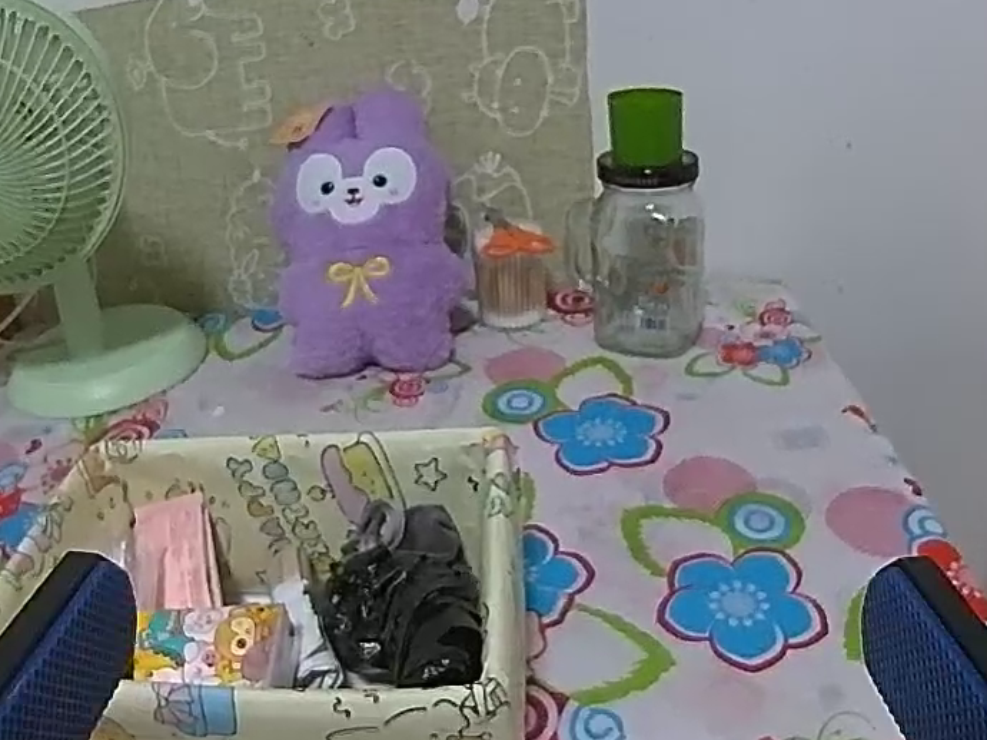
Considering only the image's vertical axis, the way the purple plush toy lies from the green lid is down.
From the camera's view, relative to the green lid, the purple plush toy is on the left.
